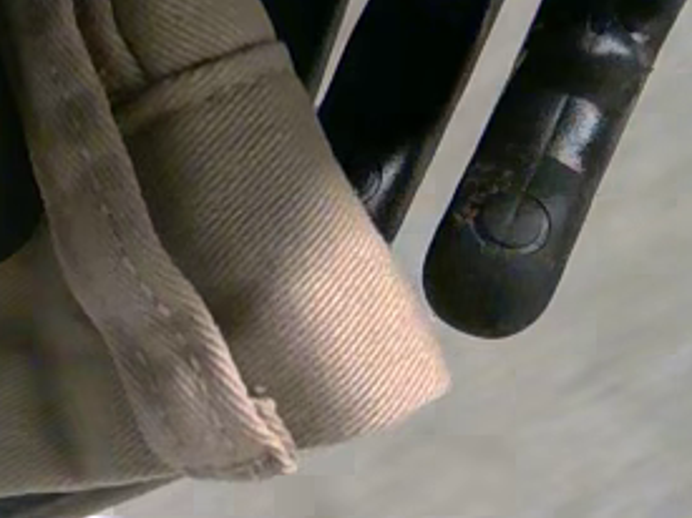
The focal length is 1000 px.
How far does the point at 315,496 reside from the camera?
29.01 inches

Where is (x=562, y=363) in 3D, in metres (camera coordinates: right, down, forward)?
(0.144, 0.072, 0.703)

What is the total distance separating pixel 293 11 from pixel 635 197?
58.9cm

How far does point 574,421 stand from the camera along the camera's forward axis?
0.701 metres

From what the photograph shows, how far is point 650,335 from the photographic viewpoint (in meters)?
0.691

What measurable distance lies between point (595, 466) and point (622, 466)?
17mm

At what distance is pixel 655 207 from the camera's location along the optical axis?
689mm

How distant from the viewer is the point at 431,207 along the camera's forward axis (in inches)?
28.43

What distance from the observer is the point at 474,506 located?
714 millimetres

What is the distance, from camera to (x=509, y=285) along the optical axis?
11.6 cm

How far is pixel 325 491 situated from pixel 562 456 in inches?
6.62

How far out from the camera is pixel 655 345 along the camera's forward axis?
690 millimetres

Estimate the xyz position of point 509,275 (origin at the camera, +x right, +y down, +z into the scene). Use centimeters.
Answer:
(1.8, 0.2, 11.6)

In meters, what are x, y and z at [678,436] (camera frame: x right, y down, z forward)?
(0.215, 0.117, 0.687)

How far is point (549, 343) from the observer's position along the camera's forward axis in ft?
2.312
